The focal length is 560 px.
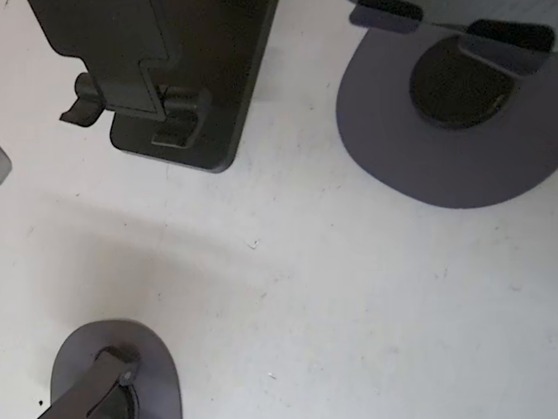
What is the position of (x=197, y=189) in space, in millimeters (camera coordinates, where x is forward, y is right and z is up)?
(270, -39, 9)

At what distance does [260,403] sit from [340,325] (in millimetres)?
47

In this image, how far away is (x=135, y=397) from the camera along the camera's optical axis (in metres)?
0.262

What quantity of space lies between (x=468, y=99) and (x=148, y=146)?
133 millimetres

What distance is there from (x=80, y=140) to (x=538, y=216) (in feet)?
0.687

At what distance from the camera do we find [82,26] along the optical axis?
211mm

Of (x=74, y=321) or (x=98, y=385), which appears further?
(x=74, y=321)

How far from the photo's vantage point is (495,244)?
0.747 feet

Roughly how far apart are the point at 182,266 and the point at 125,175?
5.7 centimetres

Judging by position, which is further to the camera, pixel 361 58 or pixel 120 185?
pixel 120 185

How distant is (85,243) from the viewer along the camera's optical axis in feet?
0.942

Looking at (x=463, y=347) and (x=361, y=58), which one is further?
(x=361, y=58)

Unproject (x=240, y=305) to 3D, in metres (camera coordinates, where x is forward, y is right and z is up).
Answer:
(0.254, -0.018, -0.040)

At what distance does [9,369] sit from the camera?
0.293 metres

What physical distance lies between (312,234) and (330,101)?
0.174 feet

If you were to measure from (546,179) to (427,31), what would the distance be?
0.218 feet

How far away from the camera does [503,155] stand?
0.754ft

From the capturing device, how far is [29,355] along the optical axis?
0.290m

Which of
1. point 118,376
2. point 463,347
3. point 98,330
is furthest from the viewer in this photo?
point 98,330

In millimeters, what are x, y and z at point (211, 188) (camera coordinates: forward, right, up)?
(267, -32, 9)

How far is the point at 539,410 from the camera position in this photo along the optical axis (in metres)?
0.215

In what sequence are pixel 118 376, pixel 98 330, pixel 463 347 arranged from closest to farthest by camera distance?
pixel 463 347 < pixel 118 376 < pixel 98 330

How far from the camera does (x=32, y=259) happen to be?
299mm
